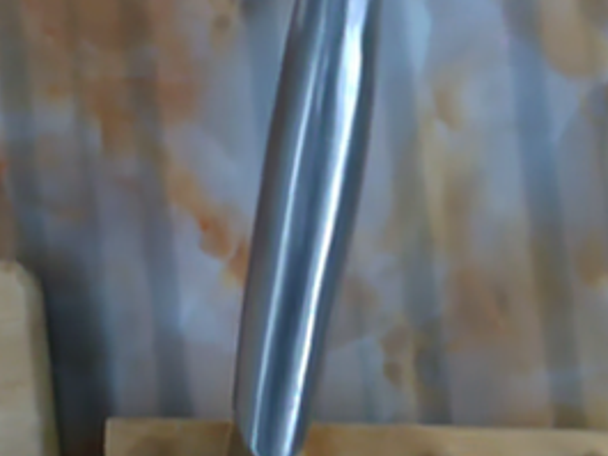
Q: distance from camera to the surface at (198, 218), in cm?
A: 32.5 cm or so.
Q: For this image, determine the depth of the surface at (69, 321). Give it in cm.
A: The surface at (69, 321) sits about 32.2 cm away.
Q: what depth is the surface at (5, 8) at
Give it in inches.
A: Close to 13.1 in.
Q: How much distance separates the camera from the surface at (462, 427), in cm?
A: Depth: 31.6 cm.
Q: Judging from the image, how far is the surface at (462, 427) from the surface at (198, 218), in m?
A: Looks like 0.104 m.
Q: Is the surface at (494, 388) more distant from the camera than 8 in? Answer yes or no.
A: yes
